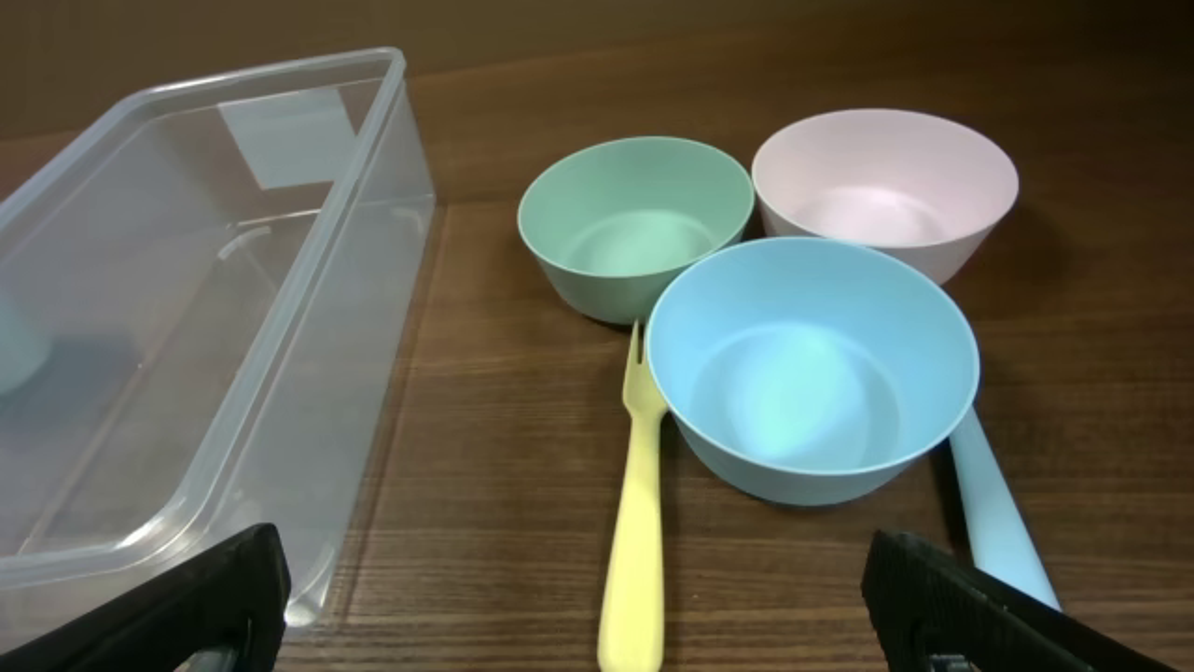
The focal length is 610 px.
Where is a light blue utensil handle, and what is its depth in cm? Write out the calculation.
Position in the image: (999, 523)
Opposite edges: (967, 529), (1018, 506)
Size in pixels = √((1018 - 967)² + (529 - 506)²) = 56 px
Actual size ≈ 2.0 cm
Distance from the camera = focal length · actual size / size in pixels = 610 · 2.0 / 56 = 21.8 cm
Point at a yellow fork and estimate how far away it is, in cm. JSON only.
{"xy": [638, 504], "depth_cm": 23.1}
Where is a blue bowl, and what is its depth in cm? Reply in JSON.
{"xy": [812, 381], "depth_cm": 26.9}
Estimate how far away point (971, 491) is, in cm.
21.9
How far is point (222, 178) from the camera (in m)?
0.399
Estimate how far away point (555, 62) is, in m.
0.545
